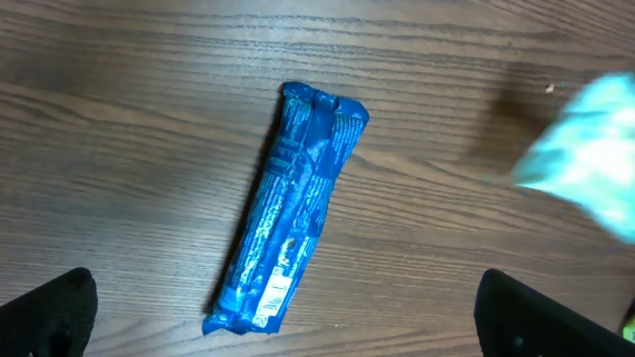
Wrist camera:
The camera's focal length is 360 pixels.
1. At what distance from the camera does the long blue packet @ 290,222 appear?
A. 19.8 in
B. 9.7 in
C. 4.8 in
B
2. width of the long blue packet @ 290,222?
A. 1.3 in
B. 0.8 in
C. 2.3 in
C
3. Report the longest visible dimension of the long blue packet @ 290,222.
A. 13.4 in
B. 7.4 in
B
